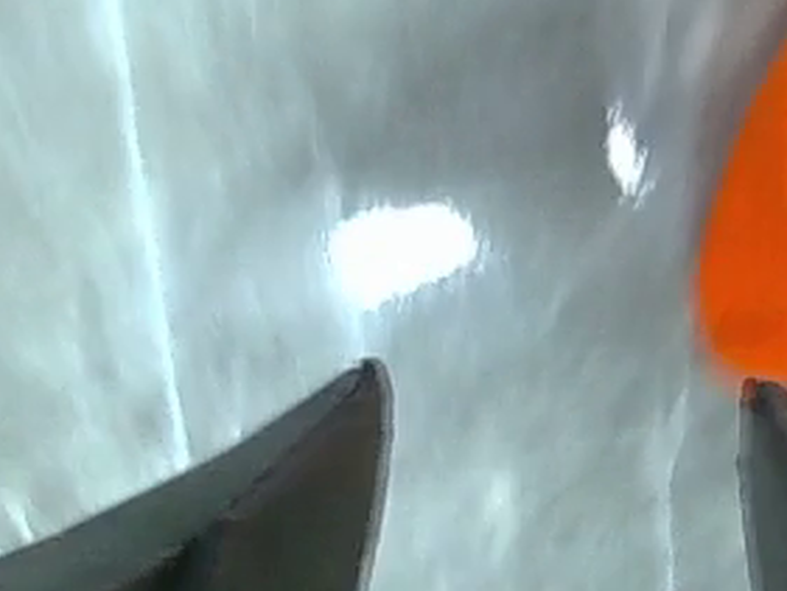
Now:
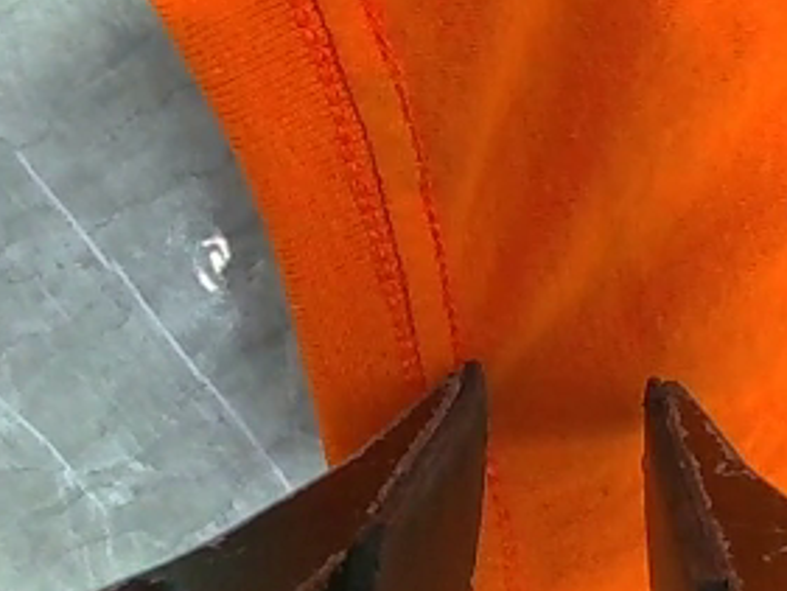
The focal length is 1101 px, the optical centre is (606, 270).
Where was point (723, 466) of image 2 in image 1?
on the gripper
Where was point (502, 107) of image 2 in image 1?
out of view
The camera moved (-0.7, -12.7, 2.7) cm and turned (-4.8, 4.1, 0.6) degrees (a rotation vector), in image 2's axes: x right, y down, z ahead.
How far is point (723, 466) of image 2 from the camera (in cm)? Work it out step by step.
Same point in image 1: it moves with the camera, so can't triangulate
Estimated depth ≈ 10.7 cm
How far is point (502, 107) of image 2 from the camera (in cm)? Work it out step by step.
Same point in image 1: out of view, so can't triangulate
Estimated depth ≈ 13.9 cm
